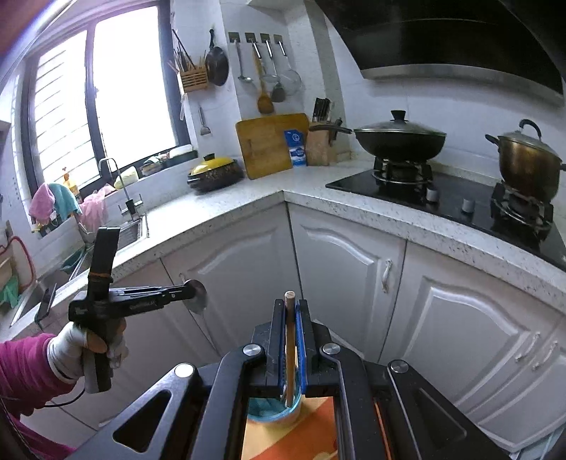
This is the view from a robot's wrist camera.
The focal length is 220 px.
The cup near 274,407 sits 316 mm from the camera.
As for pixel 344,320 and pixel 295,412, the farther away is pixel 344,320.
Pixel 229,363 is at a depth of 72 mm.
